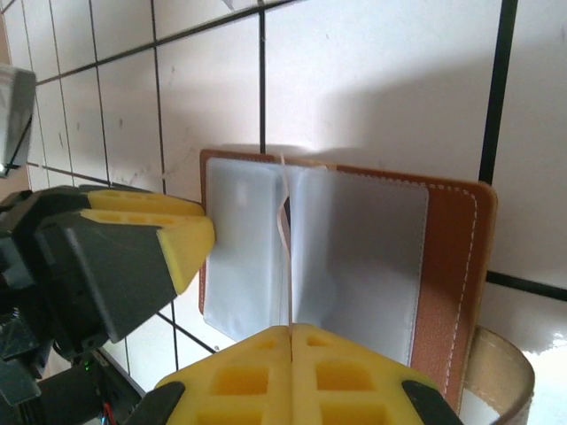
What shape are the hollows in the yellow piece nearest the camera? They are roughly four-sided, with some narrowing toward one end.
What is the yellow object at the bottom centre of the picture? Gripper fingers
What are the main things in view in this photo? Open brown wallet-like holder, yellow-and-black grippers, tiled surface
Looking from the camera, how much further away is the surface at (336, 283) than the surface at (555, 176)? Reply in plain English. Relative to the surface at (555, 176), the surface at (336, 283) is further back by 0.042 meters.
